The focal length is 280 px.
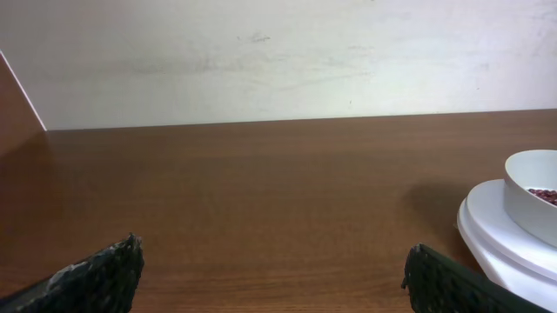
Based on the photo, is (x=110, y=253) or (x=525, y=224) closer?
(x=110, y=253)

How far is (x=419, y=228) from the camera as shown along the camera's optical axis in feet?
1.081

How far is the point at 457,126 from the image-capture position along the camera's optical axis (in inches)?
21.82

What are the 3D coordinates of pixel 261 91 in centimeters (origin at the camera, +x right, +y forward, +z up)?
(-3.7, 59.7, 13.8)

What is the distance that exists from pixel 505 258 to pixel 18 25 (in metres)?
0.841

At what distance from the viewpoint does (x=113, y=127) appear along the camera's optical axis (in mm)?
644

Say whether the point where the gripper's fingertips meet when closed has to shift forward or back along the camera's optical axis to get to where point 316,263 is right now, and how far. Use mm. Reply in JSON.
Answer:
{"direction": "forward", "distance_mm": 199}

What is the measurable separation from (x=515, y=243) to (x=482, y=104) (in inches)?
18.11

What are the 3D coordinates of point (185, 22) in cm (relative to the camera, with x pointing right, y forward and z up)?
(-17.7, 53.4, 25.7)

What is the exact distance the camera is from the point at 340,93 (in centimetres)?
59.5

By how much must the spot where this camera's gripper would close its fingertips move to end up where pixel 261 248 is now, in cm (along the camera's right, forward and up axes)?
(-1.8, 22.1, -6.8)

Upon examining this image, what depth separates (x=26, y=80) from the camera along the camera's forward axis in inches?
23.42

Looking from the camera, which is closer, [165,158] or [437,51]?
[165,158]

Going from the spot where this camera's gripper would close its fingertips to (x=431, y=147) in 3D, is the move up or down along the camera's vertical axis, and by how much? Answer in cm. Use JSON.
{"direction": "up", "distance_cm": 5.1}

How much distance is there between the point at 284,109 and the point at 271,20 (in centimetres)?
17.7

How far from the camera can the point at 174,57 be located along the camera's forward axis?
0.566m

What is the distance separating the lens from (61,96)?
0.609m

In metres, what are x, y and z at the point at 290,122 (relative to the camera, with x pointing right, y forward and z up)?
(0.025, 0.614, 0.076)

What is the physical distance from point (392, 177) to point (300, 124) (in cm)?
24.2

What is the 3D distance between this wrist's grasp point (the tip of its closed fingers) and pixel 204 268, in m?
0.232

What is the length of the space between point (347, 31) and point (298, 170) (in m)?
0.293

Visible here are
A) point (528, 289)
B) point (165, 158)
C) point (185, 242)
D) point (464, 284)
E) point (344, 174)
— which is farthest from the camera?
point (165, 158)

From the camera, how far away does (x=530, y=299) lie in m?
0.225

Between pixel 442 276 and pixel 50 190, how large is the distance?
540mm

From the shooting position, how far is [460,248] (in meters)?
0.300

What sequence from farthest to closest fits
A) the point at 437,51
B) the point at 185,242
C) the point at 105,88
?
1. the point at 105,88
2. the point at 437,51
3. the point at 185,242

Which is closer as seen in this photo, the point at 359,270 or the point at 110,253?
the point at 110,253
